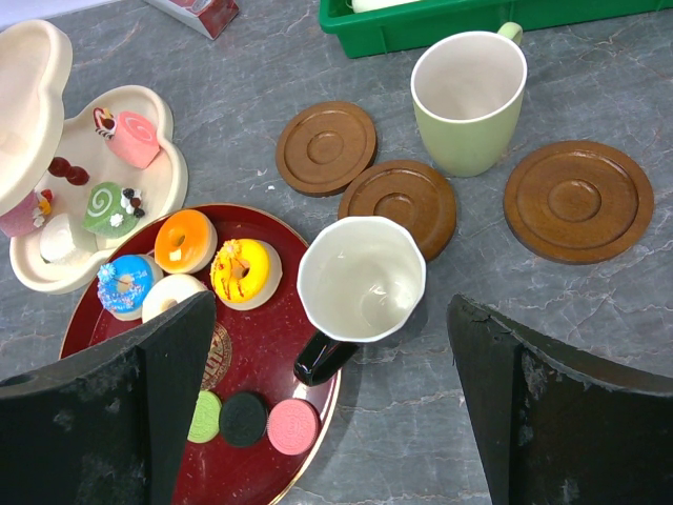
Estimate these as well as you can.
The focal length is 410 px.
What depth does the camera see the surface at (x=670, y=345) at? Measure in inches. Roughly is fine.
about 12 in
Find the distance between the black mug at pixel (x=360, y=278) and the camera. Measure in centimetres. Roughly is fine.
about 33 cm
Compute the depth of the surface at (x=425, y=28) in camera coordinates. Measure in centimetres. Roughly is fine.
about 41 cm
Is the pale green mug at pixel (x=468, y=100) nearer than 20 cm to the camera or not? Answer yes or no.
no
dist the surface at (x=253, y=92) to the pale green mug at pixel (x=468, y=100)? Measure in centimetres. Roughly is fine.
about 26 cm
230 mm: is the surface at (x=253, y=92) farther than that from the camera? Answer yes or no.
yes
